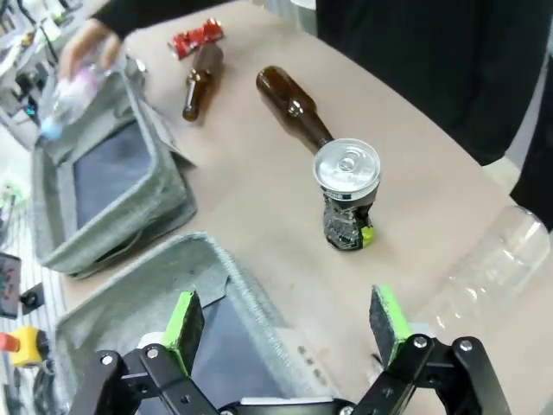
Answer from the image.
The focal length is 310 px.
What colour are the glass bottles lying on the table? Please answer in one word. Brown
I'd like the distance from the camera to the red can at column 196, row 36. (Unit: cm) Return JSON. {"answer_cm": 60.7}
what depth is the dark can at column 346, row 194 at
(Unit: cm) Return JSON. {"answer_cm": 23.8}
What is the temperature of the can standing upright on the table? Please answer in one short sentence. The temperature of the can cannot be determined from the photo.
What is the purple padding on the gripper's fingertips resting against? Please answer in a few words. The padding is green, not purple, and touches nothing.
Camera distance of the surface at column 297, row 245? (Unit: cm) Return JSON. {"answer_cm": 35.7}
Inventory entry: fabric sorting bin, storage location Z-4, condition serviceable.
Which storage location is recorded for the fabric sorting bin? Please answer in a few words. Location Z-4
